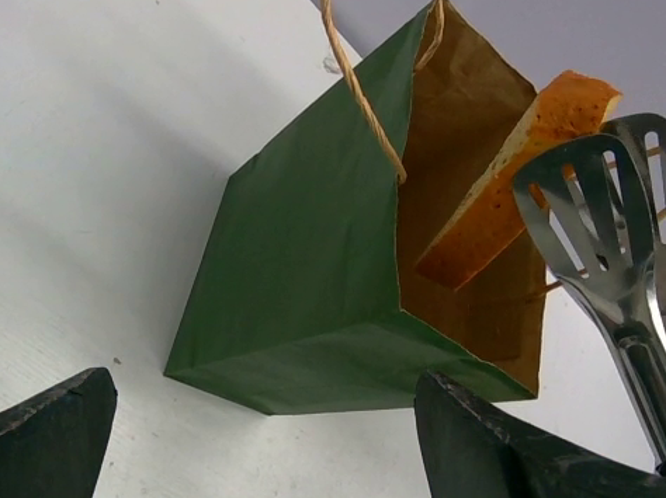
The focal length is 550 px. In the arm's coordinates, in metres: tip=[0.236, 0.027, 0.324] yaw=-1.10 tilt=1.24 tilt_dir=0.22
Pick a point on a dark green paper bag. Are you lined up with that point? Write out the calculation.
Dark green paper bag: at (312, 316)
Where the gripper would land, going straight down: (23, 438)
Offset right in the image ≈ 0.098 m
Offset up in the image ≈ 0.059 m
Image right, in the arm's axes = (cos(yaw), sin(yaw)) = (cos(-1.10), sin(-1.10)) = (0.454, -0.891)
Image up, in the arm's axes = (-sin(yaw), cos(yaw)) = (0.891, 0.454)
Move = offset right · image right + offset up · image up = 0.098 · (0.454, -0.891) + 0.059 · (0.891, 0.454) = (0.097, -0.061) m
Goal = tip + move = (0.236, 0.027) + (0.097, -0.061) = (0.333, -0.034) m
Distance to move = √(0.097² + (-0.061)²) = 0.115 m
Lined up (within 0.02 m)? 0.115 ≥ 0.02, so no
